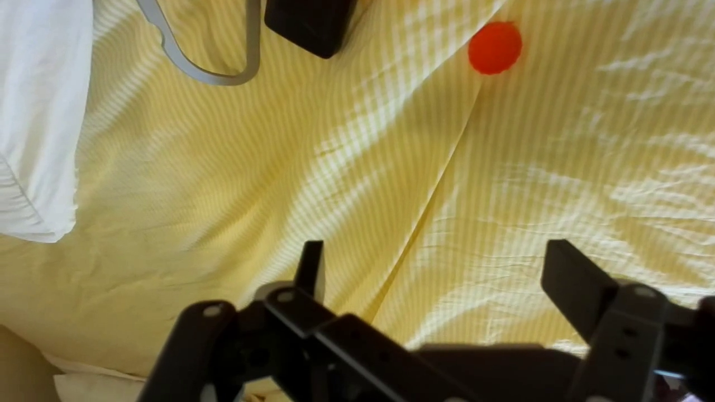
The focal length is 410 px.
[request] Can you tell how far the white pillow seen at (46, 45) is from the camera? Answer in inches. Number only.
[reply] 10.1
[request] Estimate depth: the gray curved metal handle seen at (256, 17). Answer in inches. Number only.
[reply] 11.4
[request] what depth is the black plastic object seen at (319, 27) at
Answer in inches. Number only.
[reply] 10.4
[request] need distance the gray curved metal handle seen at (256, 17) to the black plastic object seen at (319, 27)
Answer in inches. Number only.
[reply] 2.2
